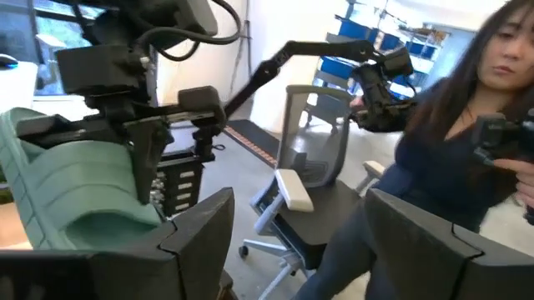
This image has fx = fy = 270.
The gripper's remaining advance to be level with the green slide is 4 inches.
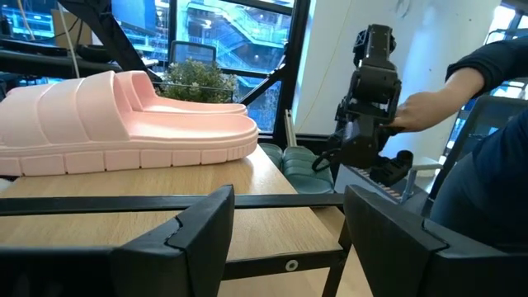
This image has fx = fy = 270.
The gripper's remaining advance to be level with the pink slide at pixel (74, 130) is 3 inches.
